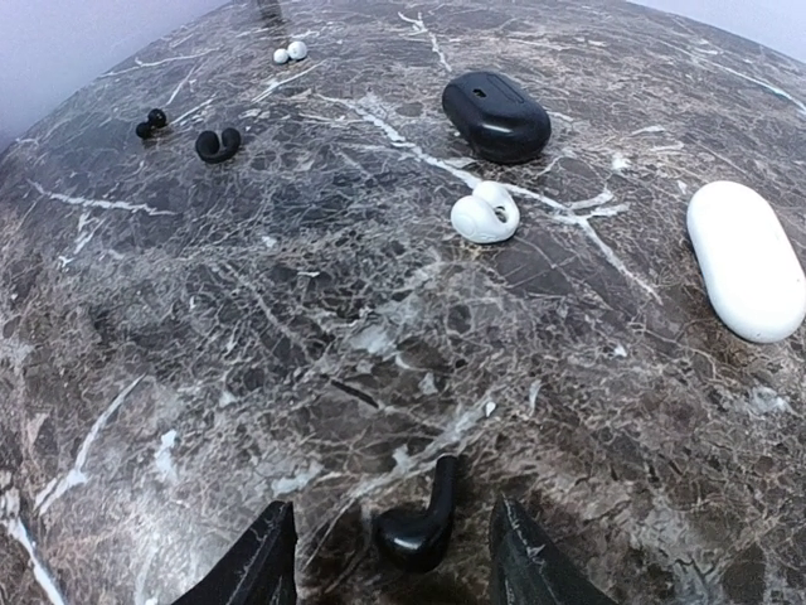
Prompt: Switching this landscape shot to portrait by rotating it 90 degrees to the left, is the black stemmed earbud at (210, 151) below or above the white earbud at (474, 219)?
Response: below

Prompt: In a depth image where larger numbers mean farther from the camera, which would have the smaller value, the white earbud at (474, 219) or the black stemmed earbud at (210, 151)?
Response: the white earbud

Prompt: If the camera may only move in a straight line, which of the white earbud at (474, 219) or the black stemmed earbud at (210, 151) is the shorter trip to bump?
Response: the white earbud

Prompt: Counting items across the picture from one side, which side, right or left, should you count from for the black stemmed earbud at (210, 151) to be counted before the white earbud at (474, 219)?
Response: left

